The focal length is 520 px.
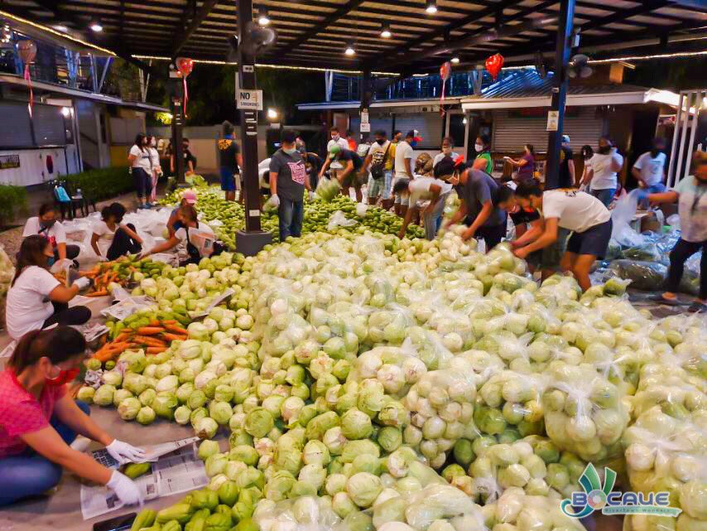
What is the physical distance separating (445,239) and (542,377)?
2.82m

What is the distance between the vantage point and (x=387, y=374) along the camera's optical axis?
2.69 m

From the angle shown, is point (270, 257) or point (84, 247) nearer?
point (270, 257)

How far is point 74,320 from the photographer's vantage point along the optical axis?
476 cm

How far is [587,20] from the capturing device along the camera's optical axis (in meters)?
10.0

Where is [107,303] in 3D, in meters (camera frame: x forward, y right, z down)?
(5.81, -2.78, 0.43)

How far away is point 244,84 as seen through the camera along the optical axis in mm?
6801

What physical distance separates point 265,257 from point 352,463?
11.9ft

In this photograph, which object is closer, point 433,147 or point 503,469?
point 503,469

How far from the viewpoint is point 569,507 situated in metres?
2.22

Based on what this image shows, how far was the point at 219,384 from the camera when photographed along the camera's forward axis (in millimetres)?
3389

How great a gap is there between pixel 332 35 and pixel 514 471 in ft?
35.0

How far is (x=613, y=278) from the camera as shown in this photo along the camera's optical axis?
14.9 ft

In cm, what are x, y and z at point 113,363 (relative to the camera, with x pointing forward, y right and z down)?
(412, -192, 78)

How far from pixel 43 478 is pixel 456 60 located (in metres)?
12.7

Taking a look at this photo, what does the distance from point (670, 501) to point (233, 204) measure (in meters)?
9.26

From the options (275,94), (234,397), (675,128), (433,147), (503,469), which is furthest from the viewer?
(275,94)

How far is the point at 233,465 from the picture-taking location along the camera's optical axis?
2.59 m

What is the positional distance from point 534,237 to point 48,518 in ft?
15.0

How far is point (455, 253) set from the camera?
16.6 feet

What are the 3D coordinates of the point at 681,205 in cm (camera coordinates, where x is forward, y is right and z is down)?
(589, 375, -68)

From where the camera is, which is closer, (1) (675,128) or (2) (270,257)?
(2) (270,257)

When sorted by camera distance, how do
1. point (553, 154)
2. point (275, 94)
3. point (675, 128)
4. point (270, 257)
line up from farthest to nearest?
point (275, 94), point (675, 128), point (553, 154), point (270, 257)
